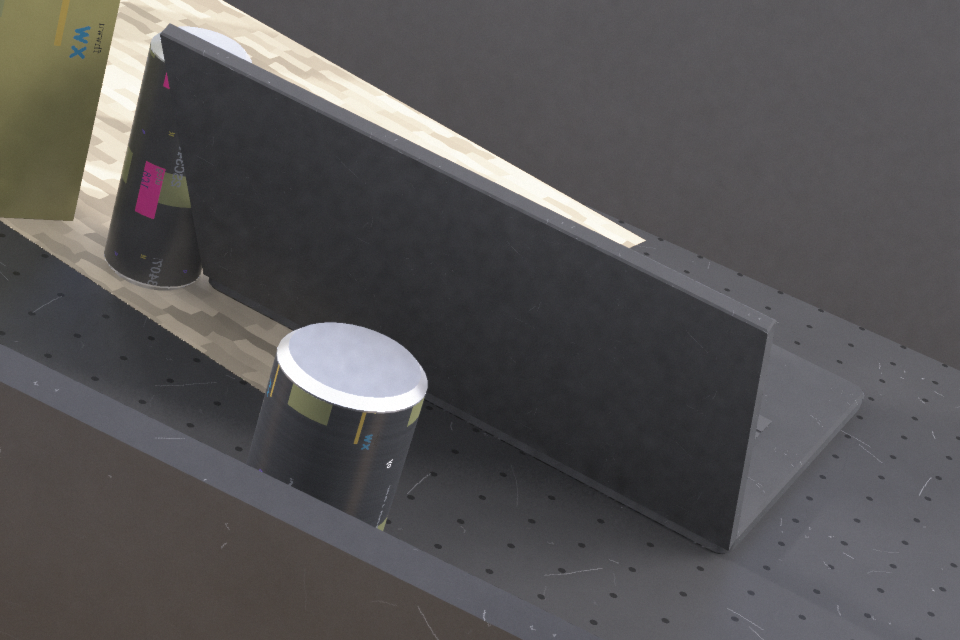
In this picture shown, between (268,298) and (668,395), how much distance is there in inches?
10.06

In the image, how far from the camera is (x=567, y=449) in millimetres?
1166

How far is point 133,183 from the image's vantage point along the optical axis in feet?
3.952

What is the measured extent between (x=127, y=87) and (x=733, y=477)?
52.7cm

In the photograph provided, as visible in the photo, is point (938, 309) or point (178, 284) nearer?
point (178, 284)

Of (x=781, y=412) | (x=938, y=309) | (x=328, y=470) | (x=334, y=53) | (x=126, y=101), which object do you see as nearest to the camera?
(x=328, y=470)

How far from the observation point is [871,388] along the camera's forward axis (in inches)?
53.58

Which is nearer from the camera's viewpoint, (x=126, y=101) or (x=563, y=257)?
(x=563, y=257)

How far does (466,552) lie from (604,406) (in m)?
0.096

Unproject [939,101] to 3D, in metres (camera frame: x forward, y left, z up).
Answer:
(1.705, -0.339, 0.161)

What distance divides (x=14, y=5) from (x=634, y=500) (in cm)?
40.6

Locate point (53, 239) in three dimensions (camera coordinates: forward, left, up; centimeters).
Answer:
(124.9, 23.0, 4.3)

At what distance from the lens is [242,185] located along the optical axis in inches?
45.20

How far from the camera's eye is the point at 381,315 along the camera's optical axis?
1.169m

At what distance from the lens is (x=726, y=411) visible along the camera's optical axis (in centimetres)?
105.4

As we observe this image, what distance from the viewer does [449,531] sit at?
3.650ft

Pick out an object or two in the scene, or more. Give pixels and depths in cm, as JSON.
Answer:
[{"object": "laptop", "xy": [498, 302], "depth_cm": 109.5}]

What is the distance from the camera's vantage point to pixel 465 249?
107.5 centimetres
